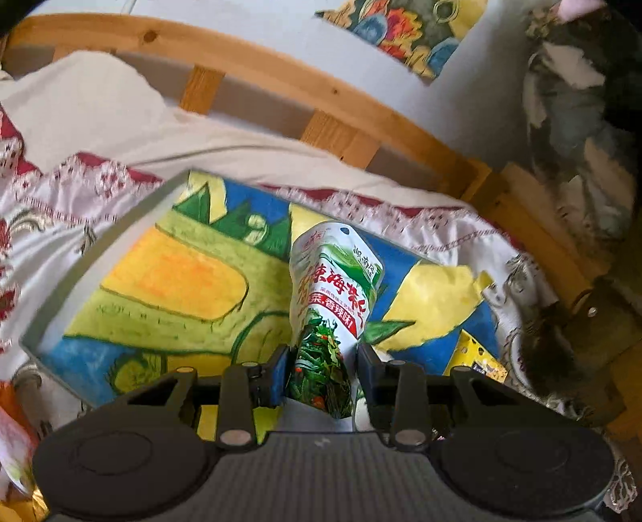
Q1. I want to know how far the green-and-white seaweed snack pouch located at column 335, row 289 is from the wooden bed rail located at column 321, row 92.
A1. Straight line: 340 mm.

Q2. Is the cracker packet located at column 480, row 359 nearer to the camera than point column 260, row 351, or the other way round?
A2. Should be the cracker packet located at column 480, row 359.

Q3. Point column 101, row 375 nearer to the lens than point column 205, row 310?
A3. Yes

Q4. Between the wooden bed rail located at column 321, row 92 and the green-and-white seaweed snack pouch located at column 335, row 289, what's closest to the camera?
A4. Closer: the green-and-white seaweed snack pouch

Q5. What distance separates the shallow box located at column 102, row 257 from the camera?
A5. Its depth is about 190 mm.

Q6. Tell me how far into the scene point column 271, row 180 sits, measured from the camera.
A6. Close to 334 mm.

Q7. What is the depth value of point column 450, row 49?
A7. Around 380 mm.

